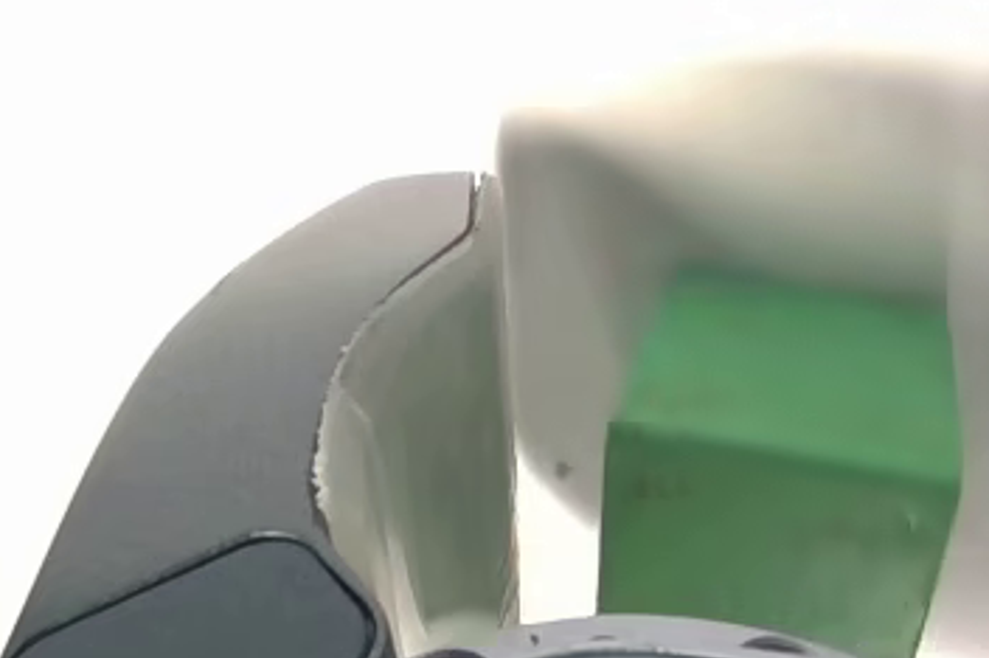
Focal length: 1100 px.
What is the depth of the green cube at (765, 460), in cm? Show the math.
True size ≈ 3.9 cm
Endpoints: (611, 432), (957, 495)
Apparent size = √((957 - 611)² + (495 - 432)²) = 352 px
Distance from the camera = focal length · true size / apparent size = 1100 · 3.9 / 352 = 12.2 cm
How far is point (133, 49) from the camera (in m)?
0.174
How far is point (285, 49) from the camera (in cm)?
16.5
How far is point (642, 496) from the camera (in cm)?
13.4
